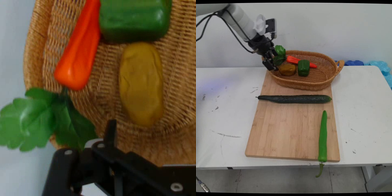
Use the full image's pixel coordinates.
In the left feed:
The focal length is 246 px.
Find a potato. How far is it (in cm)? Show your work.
Location: (141, 83)
Edges: (140, 43), (140, 125)
Size in the image = 125 - 43 = 82 px
True size ≈ 9.1 cm
Distance from the camera = focal length * true size / size in the image = 246 * 9.1 / 82 = 27.3 cm
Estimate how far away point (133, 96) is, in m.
0.26
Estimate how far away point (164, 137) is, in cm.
29.8
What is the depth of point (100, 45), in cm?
33.8
